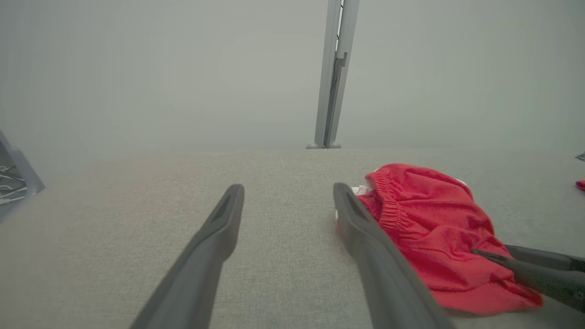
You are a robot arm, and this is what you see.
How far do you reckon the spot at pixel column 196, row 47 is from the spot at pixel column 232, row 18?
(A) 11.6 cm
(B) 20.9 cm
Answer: (A)
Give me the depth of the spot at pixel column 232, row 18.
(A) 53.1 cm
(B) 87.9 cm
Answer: (A)
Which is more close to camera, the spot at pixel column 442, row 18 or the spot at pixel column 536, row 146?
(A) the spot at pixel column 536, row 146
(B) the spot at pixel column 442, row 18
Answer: (B)
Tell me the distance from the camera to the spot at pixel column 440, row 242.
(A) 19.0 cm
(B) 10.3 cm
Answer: (A)
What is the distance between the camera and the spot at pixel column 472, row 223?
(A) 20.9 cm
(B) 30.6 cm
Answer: (A)
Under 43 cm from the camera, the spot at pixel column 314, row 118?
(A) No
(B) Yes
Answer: (A)
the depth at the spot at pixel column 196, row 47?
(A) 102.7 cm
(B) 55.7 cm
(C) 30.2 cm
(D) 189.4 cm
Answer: (B)
